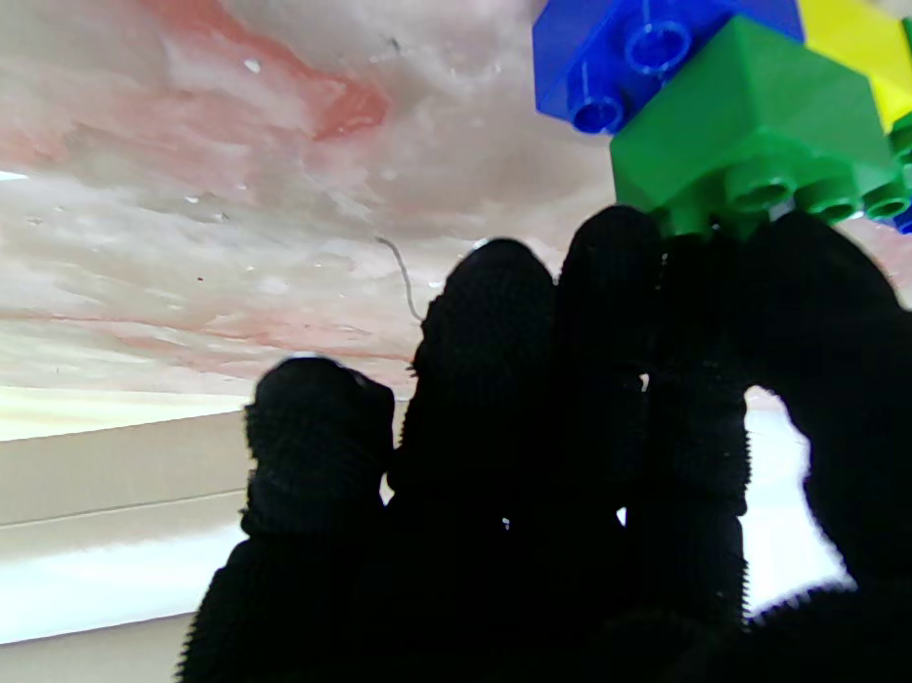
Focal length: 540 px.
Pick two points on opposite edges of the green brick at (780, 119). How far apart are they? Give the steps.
Physical size: about 4.4 cm
Opposite edges: (620, 134), (877, 111)
Size in the image = sqrt((877 - 620)^2 + (134 - 111)^2) = 258 px
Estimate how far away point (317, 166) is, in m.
0.141
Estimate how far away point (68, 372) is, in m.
0.340
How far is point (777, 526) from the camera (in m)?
0.568
